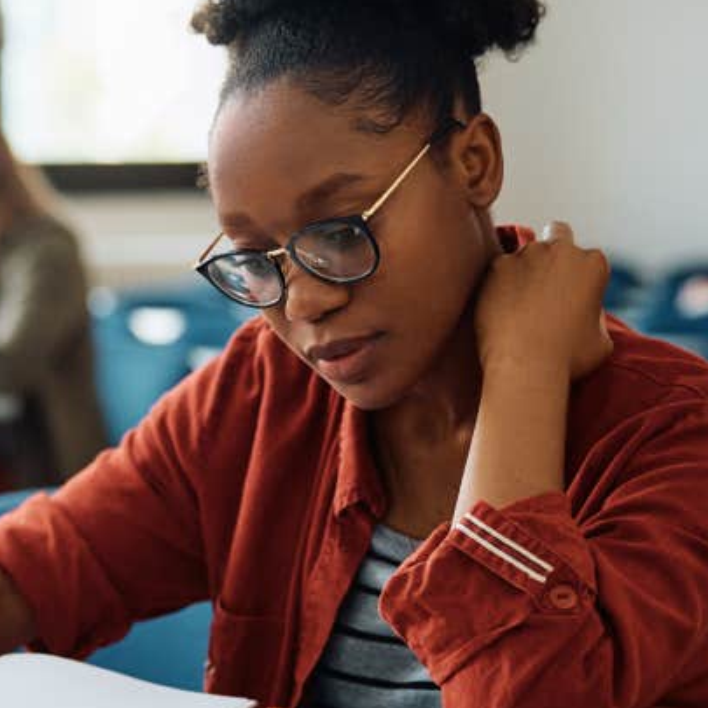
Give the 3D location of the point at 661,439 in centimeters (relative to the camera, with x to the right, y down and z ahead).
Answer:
(23, 6, 138)

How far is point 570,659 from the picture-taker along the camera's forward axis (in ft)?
4.15

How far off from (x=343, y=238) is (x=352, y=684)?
1.25 feet

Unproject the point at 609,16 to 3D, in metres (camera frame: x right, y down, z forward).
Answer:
(1.21, -1.60, 9.01)

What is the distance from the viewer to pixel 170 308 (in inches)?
247

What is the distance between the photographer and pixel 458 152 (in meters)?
1.44

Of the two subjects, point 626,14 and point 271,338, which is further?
point 626,14

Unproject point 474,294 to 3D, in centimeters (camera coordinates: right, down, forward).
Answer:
(10, -5, 149)

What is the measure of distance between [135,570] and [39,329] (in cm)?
243

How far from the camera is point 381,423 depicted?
5.15 ft

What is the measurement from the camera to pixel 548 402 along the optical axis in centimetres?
139

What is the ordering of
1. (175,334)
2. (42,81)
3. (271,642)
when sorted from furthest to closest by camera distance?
(42,81) > (175,334) > (271,642)

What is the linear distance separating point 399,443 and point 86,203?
628 centimetres

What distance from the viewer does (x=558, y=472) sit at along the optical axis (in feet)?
4.46

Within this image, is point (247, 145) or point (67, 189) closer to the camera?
point (247, 145)

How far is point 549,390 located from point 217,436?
14.1 inches

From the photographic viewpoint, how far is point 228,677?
159cm

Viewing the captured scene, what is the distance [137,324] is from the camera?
608cm

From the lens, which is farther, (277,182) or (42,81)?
(42,81)

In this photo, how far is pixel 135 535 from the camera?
165 centimetres

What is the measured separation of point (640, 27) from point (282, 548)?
300 inches

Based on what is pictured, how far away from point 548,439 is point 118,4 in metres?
6.55

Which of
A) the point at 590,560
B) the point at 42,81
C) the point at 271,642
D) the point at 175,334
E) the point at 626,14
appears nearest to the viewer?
the point at 590,560
